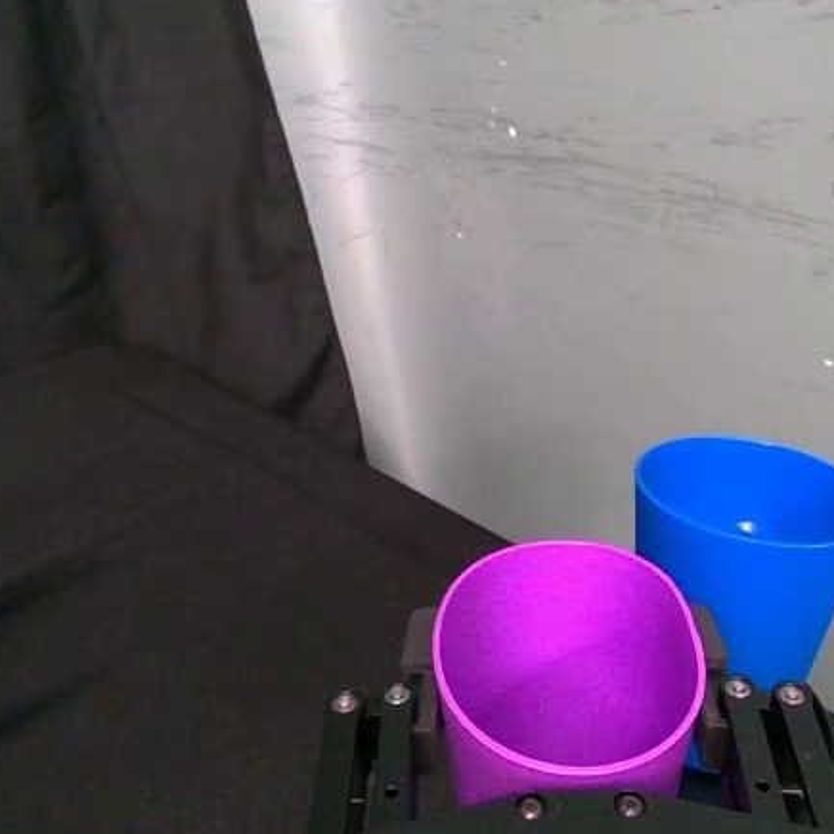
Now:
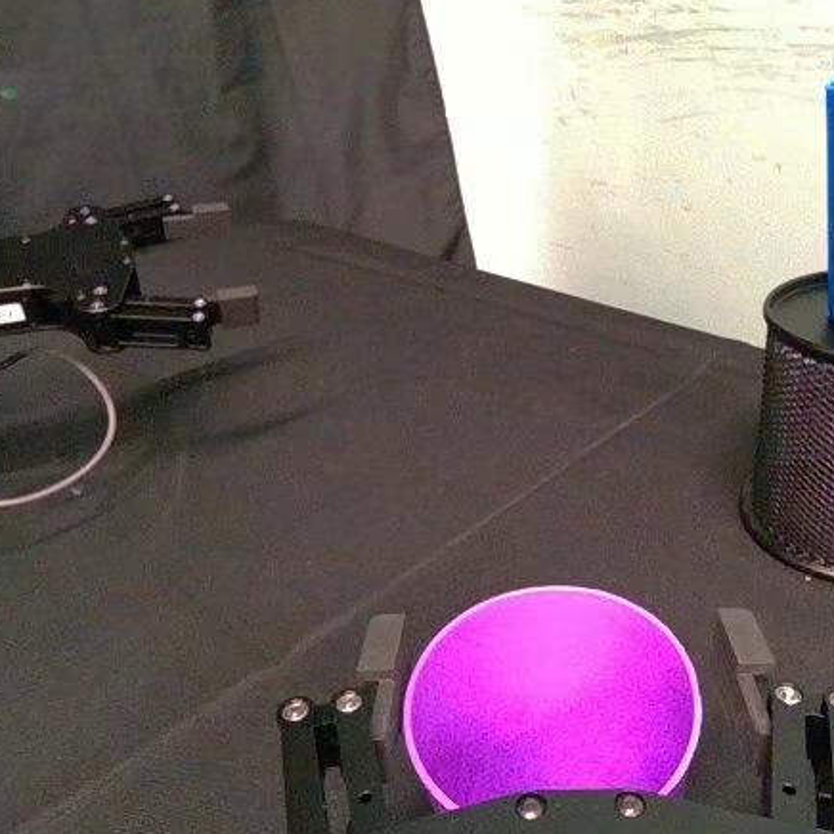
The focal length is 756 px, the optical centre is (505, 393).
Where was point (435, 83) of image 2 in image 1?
[296, 189]
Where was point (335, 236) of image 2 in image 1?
[173, 372]
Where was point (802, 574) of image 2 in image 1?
out of view
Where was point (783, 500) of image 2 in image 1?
out of view
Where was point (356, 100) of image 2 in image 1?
[206, 207]
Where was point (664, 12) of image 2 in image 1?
[533, 136]
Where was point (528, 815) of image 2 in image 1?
on the gripper
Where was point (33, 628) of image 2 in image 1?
out of view
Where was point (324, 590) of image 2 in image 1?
out of view
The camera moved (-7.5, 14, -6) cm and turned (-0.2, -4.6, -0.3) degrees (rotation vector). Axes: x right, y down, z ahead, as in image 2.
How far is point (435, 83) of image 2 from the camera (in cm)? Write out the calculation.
Same point in image 1: (296, 189)
Lens distortion: small
Without the rotation = (296, 189) rotated by (0.2, 4.6, 0.3) degrees = (361, 189)
Shift in y = 189 - 83 = 106 px
Pixels from centre = 189 - 393 = -204 px
Depth = (focal length * move down - pixels from centre * move ahead) / shift = (756 * 14 - (-204) * (-6)) / 106 = (10584 - 1224) / 106 = 9360 / 106 = 88.3 cm
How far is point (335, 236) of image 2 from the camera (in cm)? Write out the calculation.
Same point in image 1: (173, 372)
Lens distortion: small
Without the rotation = (173, 372) rotated by (0.2, 4.6, 0.3) degrees = (243, 369)
Shift in y = 369 - 236 = 133 px
Pixels from centre = 369 - 393 = -24 px
Depth = (focal length * move down - pixels from centre * move ahead) / shift = (756 * 14 - (-24) * (-6)) / 133 = (10584 - 144) / 133 = 10440 / 133 = 78.5 cm
